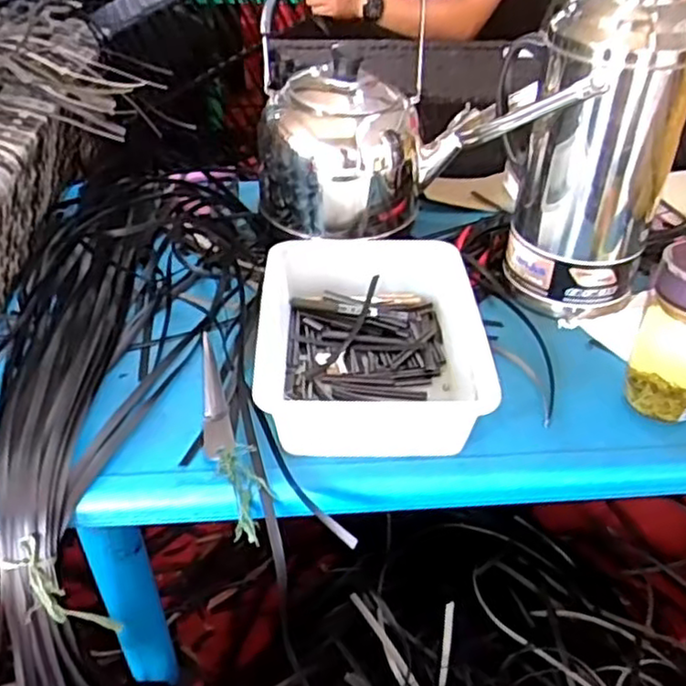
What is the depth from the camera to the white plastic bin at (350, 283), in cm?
69.5
